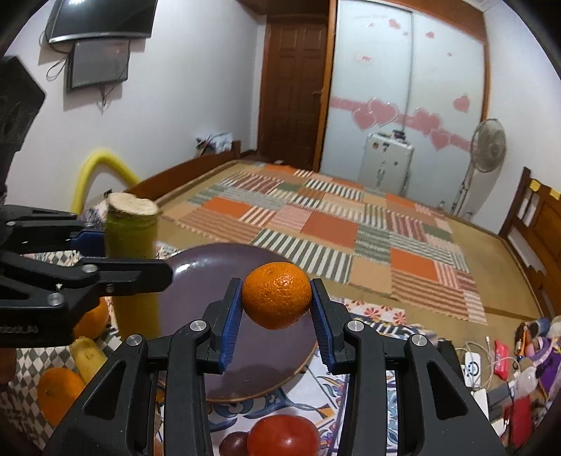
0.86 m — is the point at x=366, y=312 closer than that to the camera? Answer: yes
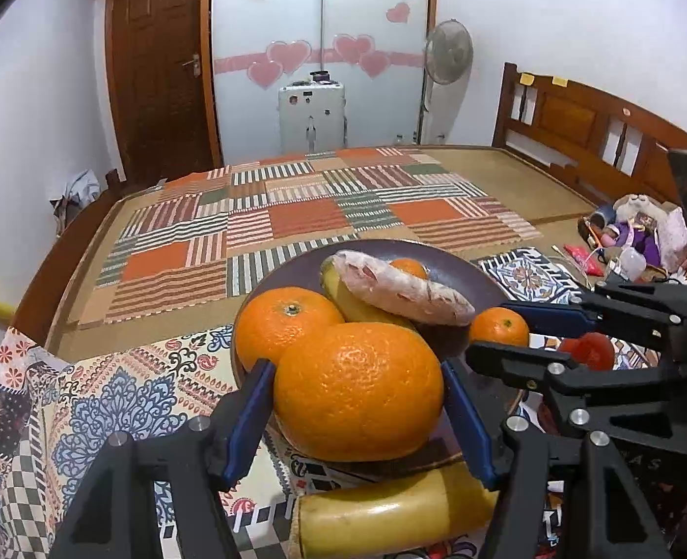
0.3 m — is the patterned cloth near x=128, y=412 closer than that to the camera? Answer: yes
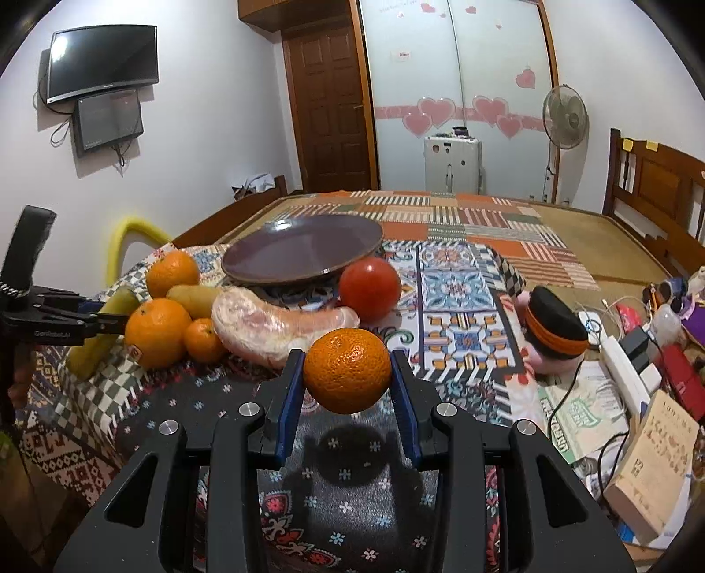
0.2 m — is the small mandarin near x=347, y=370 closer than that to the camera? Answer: yes
